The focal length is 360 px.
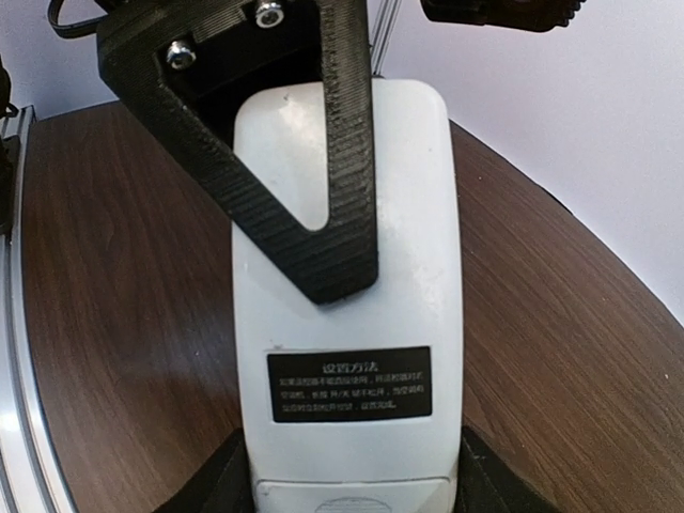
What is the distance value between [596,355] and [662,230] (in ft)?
0.944

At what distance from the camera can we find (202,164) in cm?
7.2

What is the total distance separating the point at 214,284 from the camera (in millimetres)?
276

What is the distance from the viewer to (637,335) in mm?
360

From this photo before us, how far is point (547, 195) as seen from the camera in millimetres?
549

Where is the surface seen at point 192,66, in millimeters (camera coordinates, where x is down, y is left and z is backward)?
(-42, 35, -70)

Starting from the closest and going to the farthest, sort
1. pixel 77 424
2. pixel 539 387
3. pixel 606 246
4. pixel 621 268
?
pixel 77 424 < pixel 539 387 < pixel 621 268 < pixel 606 246

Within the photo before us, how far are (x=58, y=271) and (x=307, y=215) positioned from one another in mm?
286

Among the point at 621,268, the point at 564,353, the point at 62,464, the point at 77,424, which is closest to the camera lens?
the point at 62,464

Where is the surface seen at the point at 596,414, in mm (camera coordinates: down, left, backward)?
(153, -239, -267)

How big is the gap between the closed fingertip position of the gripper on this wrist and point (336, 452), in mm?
18

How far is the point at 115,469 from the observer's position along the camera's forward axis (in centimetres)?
16.2

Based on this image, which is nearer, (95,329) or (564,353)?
(95,329)

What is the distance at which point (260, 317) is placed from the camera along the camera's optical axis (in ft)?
0.259

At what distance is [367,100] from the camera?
0.231 ft

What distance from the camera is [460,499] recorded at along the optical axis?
7.5cm

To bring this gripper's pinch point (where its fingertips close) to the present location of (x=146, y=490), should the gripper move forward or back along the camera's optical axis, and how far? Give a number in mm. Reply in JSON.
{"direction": "forward", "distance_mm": 68}

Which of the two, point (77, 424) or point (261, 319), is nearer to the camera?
point (261, 319)

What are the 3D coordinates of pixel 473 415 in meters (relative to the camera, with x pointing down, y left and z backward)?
(0.123, -0.097, -0.248)

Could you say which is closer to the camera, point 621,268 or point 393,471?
point 393,471

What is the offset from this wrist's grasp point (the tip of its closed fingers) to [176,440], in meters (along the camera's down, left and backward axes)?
(0.061, 0.107, -0.096)

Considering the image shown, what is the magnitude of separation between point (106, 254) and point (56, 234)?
67 mm

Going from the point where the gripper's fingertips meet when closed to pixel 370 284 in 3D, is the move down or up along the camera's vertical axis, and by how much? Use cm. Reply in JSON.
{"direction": "up", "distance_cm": 4.8}

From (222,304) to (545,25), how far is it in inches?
10.42

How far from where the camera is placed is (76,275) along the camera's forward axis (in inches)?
9.57

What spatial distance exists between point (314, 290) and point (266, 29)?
58 mm

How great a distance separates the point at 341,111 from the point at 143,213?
0.306 metres
